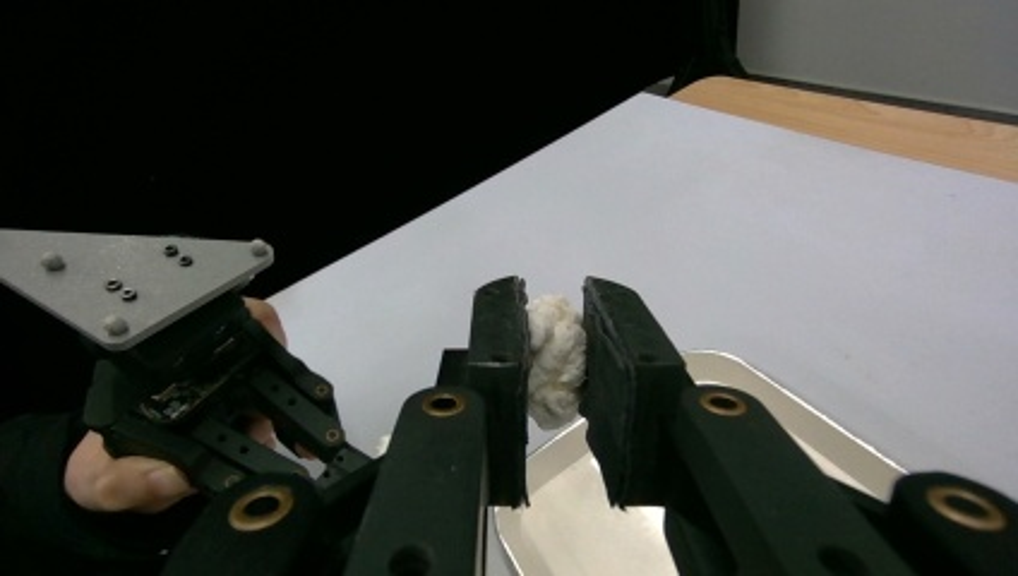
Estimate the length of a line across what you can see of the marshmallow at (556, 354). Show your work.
Physical span ≈ 2.5 cm
Edge pixels: (555, 296), (558, 428)
Span in pixels = √((558 − 555)² + (428 − 296)²) = 132 px
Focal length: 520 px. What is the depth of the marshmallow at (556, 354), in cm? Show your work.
Distance = focal length × physical span ÷ span in pixels = 520 × 2.5 ÷ 132 = 9.8 cm
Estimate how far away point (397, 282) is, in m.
0.466
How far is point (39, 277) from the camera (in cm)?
15.7
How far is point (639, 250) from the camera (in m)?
0.392
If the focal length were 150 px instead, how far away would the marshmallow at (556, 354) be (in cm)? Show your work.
Distance = focal length × physical span ÷ span in pixels = 150 × 2.5 ÷ 132 = 2.8 cm
